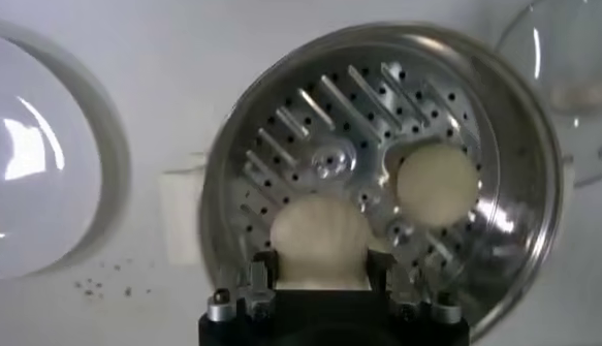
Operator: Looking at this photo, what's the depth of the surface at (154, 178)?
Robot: About 18.0 inches
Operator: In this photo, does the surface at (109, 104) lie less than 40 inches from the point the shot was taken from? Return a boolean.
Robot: True
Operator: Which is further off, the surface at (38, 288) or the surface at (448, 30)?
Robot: The surface at (38, 288)
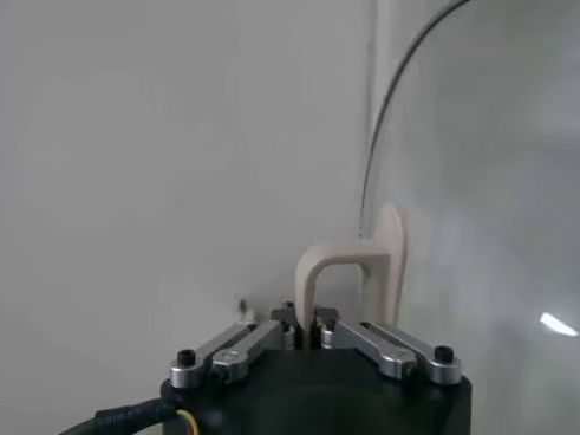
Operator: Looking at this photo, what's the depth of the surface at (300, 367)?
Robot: About 6.4 inches
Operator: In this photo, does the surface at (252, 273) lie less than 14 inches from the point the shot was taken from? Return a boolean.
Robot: False
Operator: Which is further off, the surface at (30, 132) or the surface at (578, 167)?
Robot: The surface at (30, 132)
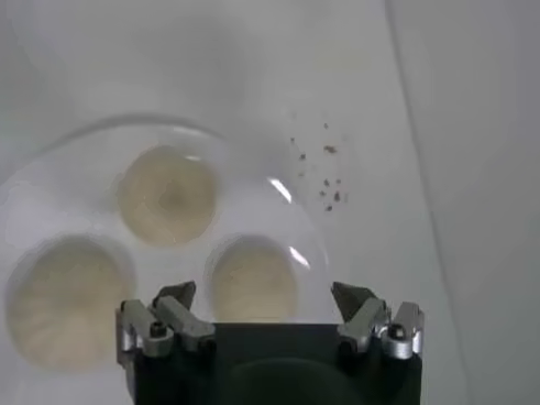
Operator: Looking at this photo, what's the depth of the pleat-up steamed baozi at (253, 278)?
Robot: About 13.2 inches
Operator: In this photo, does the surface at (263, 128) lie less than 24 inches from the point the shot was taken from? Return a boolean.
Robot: True
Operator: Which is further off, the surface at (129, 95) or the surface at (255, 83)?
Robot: The surface at (255, 83)
